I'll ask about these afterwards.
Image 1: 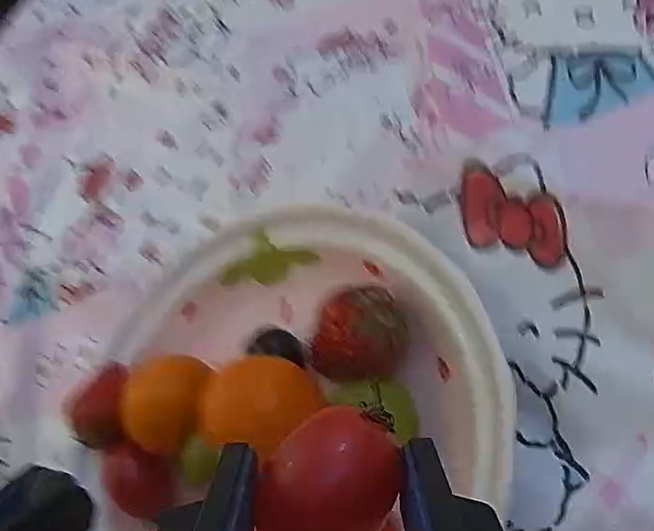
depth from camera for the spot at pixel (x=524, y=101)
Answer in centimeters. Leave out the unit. 21.0
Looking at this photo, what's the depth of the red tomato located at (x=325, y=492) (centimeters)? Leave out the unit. 10.9
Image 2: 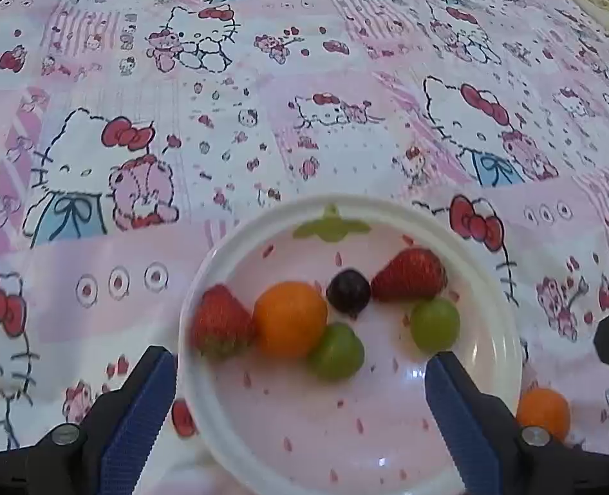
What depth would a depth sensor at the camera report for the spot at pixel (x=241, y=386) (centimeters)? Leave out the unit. 20.6
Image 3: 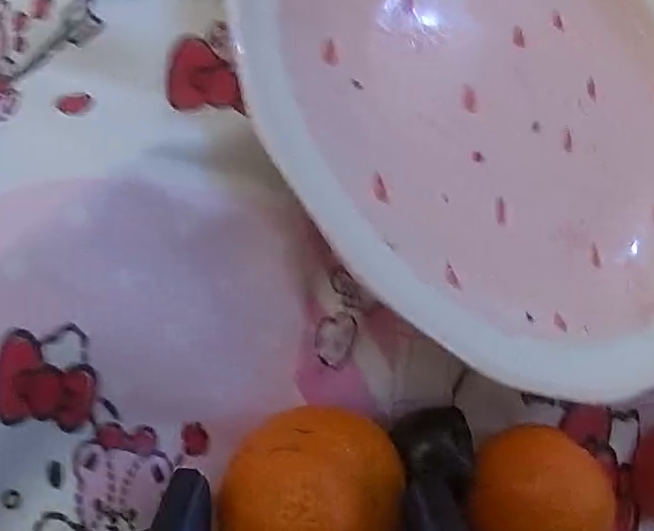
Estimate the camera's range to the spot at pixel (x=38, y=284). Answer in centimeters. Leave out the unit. 10.7
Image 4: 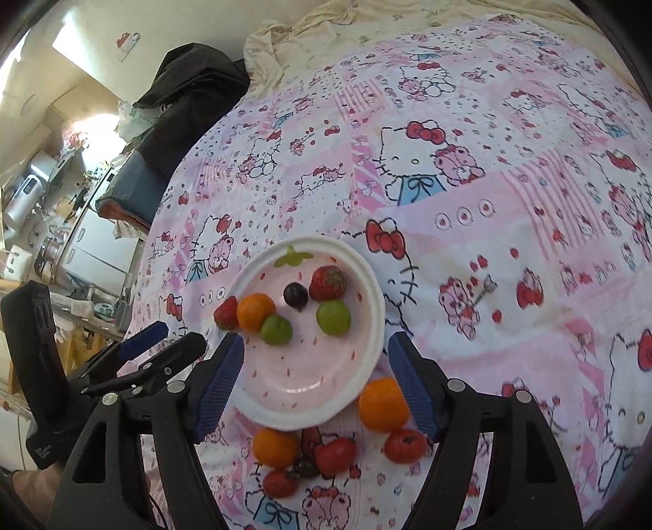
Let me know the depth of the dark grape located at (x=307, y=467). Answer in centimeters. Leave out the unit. 17.0
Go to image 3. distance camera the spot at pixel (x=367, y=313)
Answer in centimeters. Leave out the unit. 14.0
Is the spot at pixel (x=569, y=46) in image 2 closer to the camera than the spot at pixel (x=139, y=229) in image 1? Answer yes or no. no
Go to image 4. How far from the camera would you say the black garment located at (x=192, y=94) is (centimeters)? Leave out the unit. 75.4
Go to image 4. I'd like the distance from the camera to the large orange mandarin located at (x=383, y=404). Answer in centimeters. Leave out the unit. 15.3
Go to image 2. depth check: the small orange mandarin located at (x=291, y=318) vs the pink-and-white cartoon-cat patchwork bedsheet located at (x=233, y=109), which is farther pink-and-white cartoon-cat patchwork bedsheet
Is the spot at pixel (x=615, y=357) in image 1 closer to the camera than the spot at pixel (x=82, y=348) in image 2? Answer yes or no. yes
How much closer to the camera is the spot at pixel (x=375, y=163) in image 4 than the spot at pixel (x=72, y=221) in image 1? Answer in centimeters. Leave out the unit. 6.8
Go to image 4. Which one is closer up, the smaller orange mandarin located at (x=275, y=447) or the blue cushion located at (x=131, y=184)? smaller orange mandarin
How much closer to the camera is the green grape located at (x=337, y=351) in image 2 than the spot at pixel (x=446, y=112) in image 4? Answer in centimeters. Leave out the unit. 4.4
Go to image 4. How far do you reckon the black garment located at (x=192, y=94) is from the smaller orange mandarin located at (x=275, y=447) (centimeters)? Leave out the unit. 115.8
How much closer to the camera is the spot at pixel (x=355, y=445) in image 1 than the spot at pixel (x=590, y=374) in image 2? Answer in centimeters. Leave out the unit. 10.8
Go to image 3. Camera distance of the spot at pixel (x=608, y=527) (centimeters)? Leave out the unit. 12.4
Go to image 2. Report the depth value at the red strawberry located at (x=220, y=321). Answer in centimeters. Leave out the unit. 18.6
